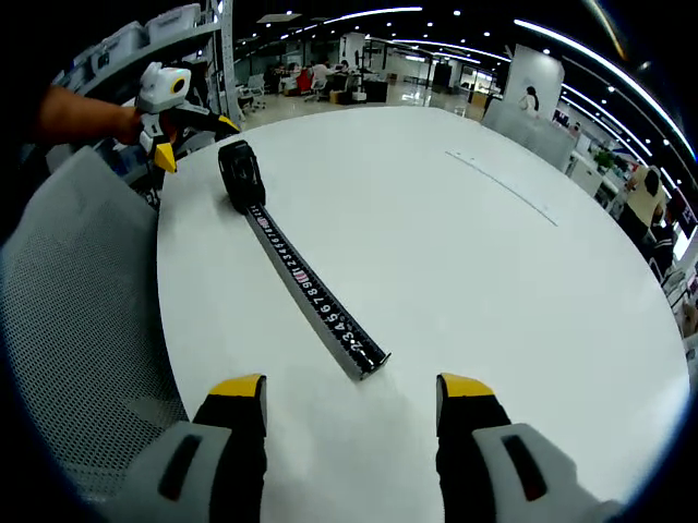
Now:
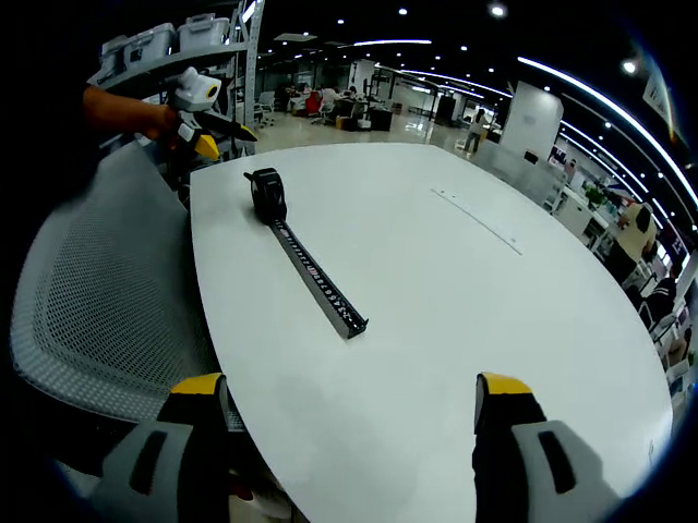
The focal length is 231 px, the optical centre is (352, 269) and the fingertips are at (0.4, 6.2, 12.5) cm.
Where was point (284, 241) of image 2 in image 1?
[261, 234]
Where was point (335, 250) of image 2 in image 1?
[328, 235]
